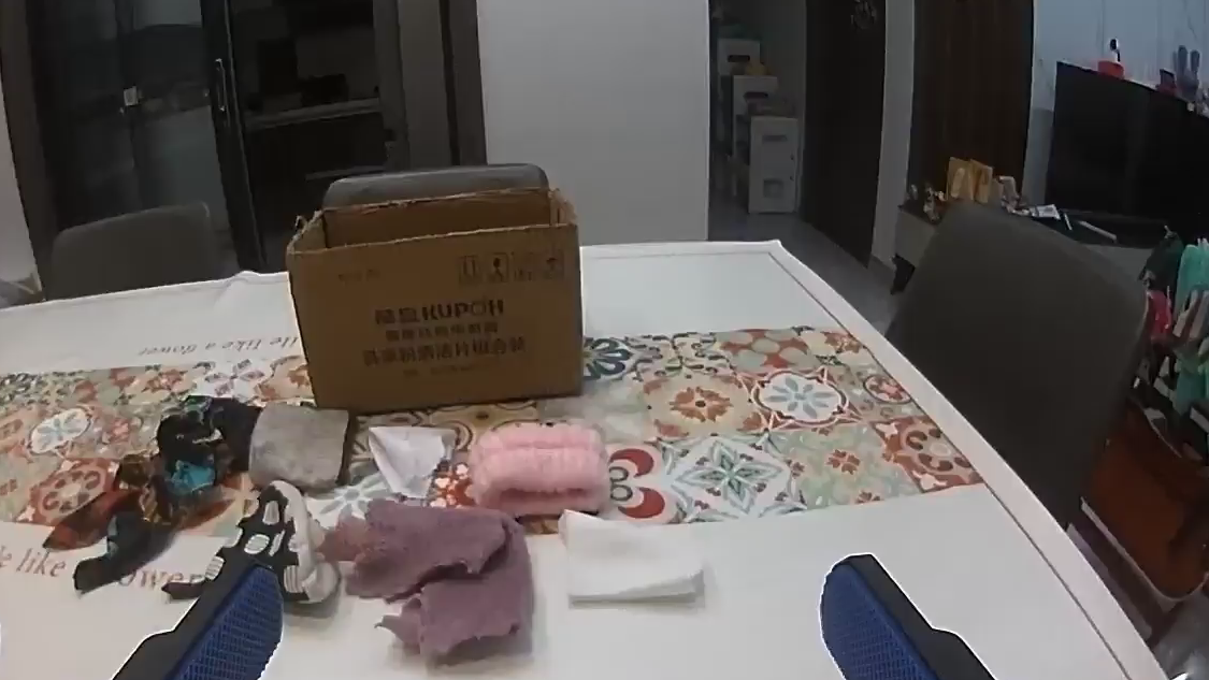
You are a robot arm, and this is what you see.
Grasp planning: width of the cardboard box at (447, 300)? Give it in m. Round it. Number only.

0.23

Taking depth into account, what's the distance between the cardboard box at (447, 300) and the white cloth at (621, 561)? Give it in m. Round it. Number only.

0.25

Tell me the distance from the viewpoint to the purple fuzzy cloth at (460, 561). Give it in m. Round it. Number only.

0.35

The white cloth at (621, 561) vs the cardboard box at (447, 300), which is nearer the lens?

white cloth

